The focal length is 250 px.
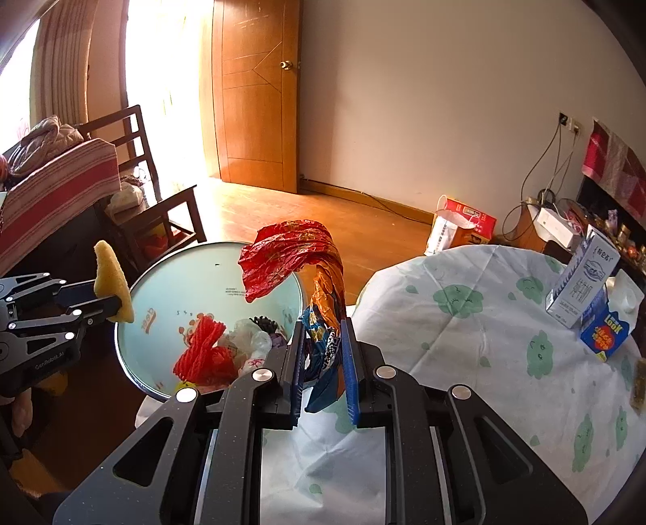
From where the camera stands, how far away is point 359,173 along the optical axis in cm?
163.8

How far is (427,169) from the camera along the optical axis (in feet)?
4.597

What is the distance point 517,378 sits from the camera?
163mm

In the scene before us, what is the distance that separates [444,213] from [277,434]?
1325mm

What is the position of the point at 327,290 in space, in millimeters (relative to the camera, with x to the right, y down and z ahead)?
(4, 14, 138)

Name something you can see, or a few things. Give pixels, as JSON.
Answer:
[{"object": "blue juice carton", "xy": [606, 330]}, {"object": "milk carton", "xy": [582, 282]}]

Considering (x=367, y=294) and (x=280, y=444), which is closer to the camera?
(x=280, y=444)

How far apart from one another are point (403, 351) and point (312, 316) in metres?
0.107

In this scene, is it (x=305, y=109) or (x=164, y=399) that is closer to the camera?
(x=164, y=399)

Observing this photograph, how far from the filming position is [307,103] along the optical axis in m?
1.467

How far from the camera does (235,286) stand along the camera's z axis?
0.359 meters

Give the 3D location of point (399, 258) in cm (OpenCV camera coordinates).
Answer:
(42.7, -3.6, 129.3)

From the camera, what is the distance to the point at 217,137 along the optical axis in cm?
180.1

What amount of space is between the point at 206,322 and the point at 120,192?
81.4 cm

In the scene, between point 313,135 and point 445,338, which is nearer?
point 445,338

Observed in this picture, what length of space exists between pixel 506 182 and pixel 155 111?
12.125 feet

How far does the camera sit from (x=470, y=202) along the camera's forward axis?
1.374m

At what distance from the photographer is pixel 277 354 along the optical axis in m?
0.092
